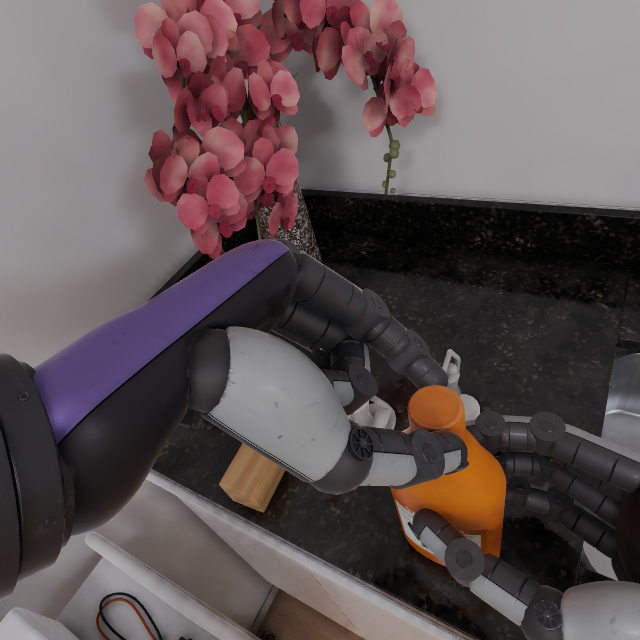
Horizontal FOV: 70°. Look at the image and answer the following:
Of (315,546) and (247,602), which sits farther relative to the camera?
(247,602)

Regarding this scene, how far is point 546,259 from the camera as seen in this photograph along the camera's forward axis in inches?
29.58

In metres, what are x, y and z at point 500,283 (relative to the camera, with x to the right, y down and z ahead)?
(0.291, -0.059, 0.739)

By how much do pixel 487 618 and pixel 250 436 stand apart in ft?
1.24

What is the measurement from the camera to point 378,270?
2.737ft

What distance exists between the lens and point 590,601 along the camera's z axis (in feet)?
0.96

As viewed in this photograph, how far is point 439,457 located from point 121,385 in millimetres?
187

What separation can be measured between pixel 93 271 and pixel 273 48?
16.11 inches

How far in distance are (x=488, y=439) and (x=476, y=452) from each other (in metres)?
0.06

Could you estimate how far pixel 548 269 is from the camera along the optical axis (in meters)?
0.73

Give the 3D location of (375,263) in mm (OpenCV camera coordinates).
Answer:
(103, -105, 850)

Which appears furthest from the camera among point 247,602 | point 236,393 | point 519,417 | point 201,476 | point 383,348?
point 247,602

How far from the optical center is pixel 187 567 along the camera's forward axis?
1.02 meters

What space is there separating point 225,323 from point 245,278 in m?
0.03

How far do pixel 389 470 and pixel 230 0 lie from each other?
59.0 centimetres

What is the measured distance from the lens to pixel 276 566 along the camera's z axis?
98.3 cm

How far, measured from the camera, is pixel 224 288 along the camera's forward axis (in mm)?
227

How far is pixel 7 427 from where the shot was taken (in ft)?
0.49

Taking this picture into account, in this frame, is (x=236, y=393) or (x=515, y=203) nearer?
(x=236, y=393)

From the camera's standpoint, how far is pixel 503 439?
393 mm

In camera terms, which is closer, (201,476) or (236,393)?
(236,393)

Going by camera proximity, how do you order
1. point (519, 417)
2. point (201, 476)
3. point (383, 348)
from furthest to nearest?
point (201, 476), point (519, 417), point (383, 348)

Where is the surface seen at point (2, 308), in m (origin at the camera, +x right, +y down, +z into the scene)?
(-0.414, -0.015, 0.597)
